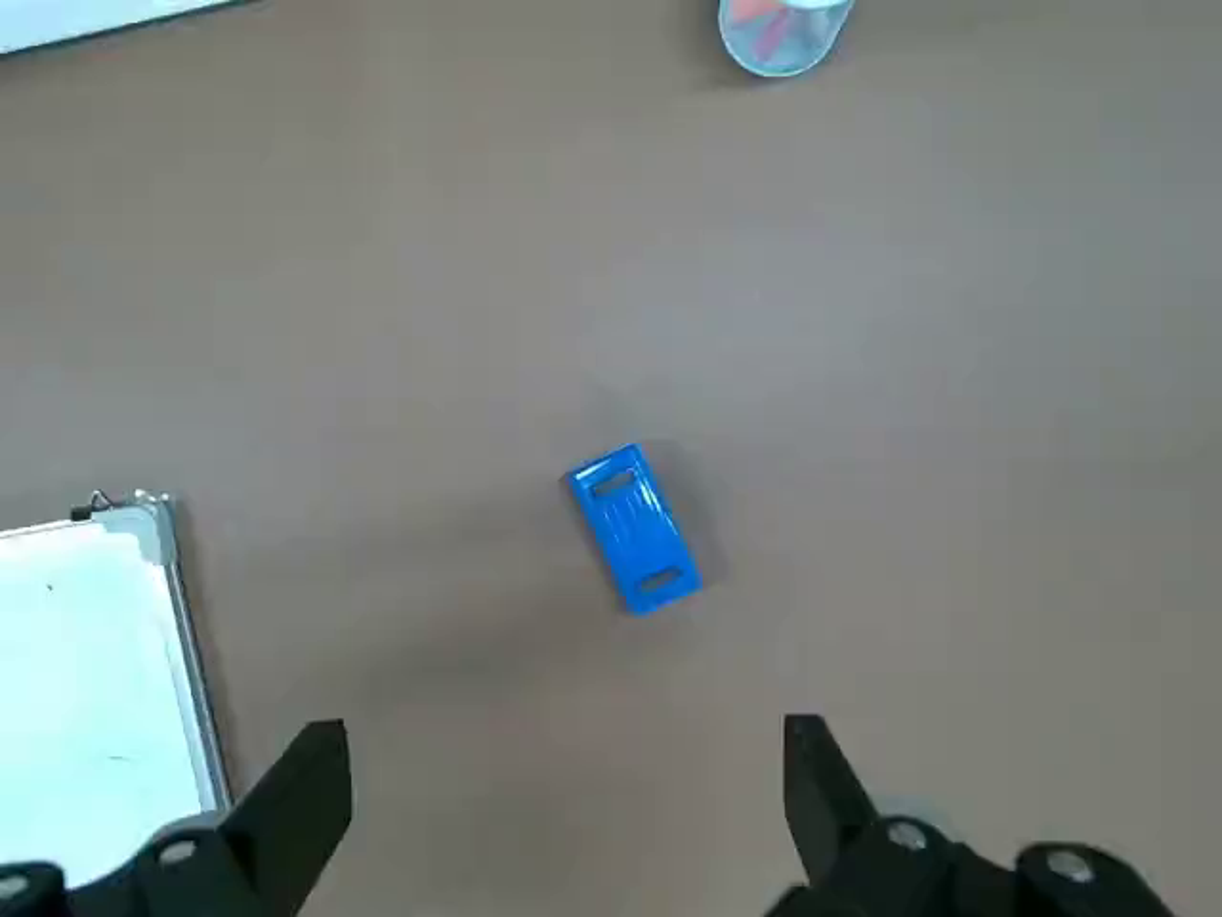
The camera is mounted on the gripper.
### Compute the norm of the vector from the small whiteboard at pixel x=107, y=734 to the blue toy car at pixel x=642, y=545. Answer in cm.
about 42.3 centimeters

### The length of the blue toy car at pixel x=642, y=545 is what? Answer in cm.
about 10.7 centimeters

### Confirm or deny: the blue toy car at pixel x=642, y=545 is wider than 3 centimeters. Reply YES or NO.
YES

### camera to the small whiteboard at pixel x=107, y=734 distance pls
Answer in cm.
about 54.2 centimeters

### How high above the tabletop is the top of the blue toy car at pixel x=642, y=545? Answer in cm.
about 3.5 centimeters

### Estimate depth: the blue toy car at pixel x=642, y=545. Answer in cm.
about 49.2 centimeters

